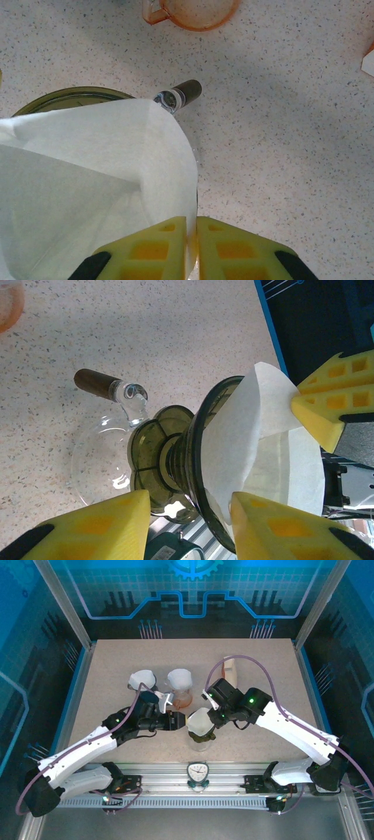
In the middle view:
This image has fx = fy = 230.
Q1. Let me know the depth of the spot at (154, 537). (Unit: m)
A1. Depth: 0.285 m.

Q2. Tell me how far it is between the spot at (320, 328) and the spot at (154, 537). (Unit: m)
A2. approx 0.635 m

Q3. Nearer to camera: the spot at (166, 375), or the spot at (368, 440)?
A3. The closer one is the spot at (368, 440).

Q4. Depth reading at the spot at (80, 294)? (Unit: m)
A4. Close to 0.273 m.

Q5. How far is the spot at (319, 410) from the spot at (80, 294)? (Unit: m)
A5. 0.290 m

